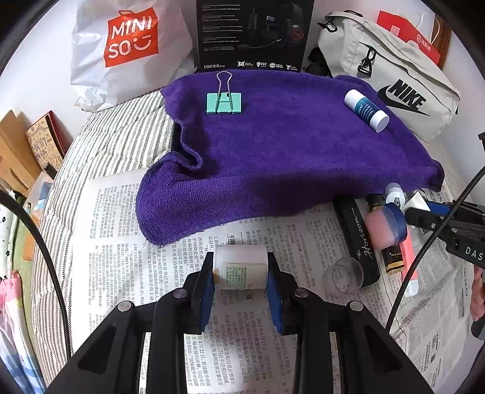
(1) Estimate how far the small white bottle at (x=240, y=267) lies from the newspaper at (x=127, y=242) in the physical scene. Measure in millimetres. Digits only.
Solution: 95
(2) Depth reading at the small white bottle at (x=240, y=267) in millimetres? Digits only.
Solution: 97
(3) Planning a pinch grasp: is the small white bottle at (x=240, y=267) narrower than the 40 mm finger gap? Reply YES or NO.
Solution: YES
